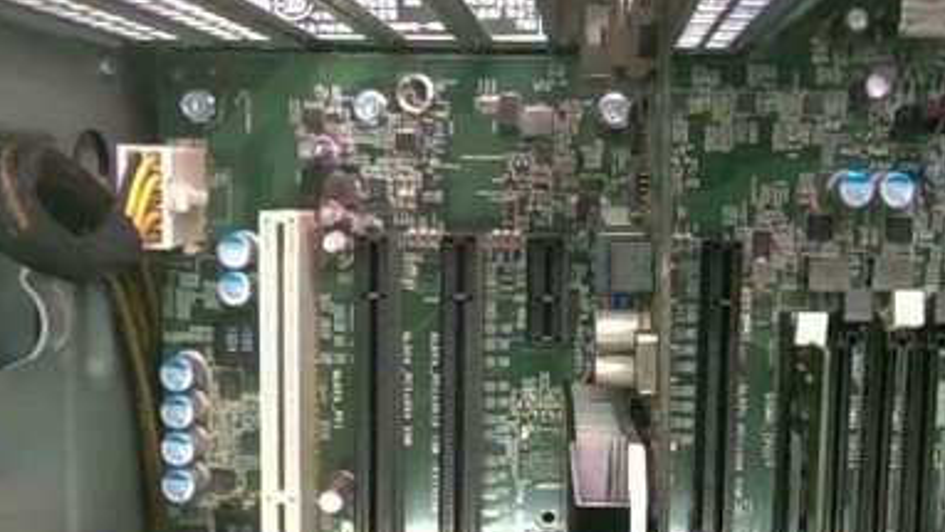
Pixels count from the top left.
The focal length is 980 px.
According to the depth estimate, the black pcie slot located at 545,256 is 9 inches from the camera.
